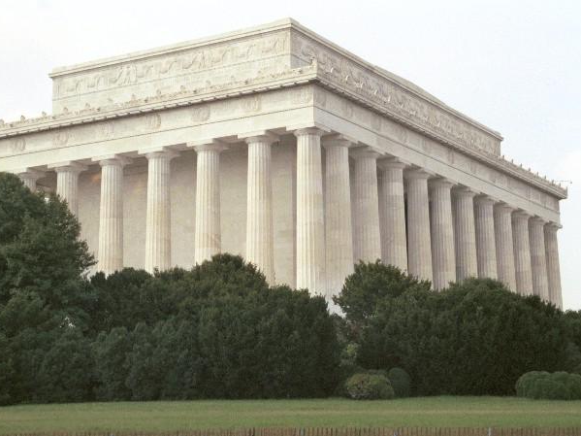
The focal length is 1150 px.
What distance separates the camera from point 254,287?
71.2 meters

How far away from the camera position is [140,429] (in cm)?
3958

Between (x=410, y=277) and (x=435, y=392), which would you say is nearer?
(x=435, y=392)

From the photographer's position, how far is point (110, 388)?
6000cm

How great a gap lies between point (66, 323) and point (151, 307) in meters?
5.27

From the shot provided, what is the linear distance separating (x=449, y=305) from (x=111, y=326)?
20021 mm

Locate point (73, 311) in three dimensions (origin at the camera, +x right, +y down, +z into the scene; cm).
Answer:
(-1267, 543, 6721)

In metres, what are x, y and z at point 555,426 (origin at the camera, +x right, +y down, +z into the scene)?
(9.18, 7.23, 40.03)

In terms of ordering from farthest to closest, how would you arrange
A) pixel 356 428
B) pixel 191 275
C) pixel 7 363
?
1. pixel 191 275
2. pixel 7 363
3. pixel 356 428

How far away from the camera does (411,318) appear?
66583 mm

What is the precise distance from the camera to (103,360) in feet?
198

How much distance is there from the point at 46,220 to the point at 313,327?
62.6ft

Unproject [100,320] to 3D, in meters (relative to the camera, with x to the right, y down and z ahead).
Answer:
(-11.36, 6.15, 68.90)

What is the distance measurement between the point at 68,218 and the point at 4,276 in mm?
7625

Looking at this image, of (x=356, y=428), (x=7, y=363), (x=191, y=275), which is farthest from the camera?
(x=191, y=275)

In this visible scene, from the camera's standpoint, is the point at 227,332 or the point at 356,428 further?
the point at 227,332

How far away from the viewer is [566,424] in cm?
4125

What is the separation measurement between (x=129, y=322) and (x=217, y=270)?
29.7 ft

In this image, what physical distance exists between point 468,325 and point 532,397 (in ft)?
21.7

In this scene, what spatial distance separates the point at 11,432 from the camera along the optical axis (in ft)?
128

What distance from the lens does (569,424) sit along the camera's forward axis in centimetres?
4122

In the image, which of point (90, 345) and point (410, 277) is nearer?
point (90, 345)

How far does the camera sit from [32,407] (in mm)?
55058
